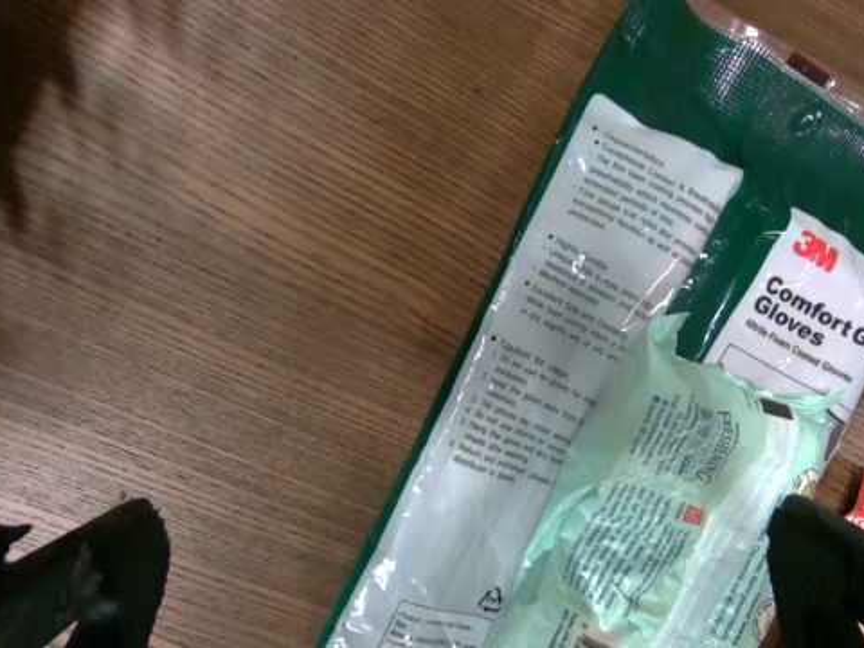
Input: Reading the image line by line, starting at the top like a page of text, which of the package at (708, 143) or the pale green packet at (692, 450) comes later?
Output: the pale green packet
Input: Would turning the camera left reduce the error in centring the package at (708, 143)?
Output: no
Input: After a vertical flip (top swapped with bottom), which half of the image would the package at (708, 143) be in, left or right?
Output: right
